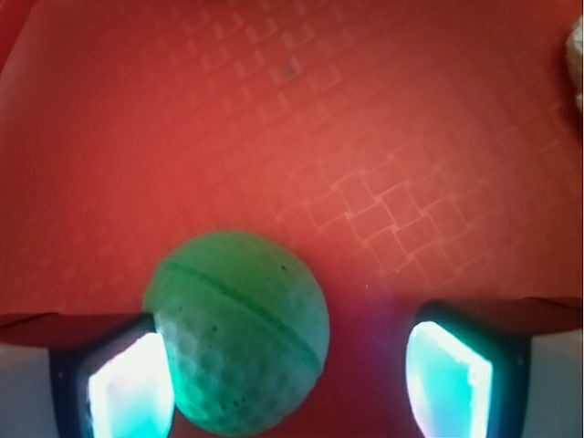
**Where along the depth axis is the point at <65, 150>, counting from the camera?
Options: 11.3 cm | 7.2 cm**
11.3 cm

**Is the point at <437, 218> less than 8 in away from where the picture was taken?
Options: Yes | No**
Yes

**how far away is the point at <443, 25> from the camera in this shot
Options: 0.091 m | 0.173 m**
0.091 m

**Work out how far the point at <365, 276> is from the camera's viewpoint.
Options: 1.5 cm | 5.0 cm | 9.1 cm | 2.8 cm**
9.1 cm

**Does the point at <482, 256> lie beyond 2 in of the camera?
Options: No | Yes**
Yes

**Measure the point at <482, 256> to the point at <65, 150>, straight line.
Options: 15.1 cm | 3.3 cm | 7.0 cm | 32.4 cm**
15.1 cm

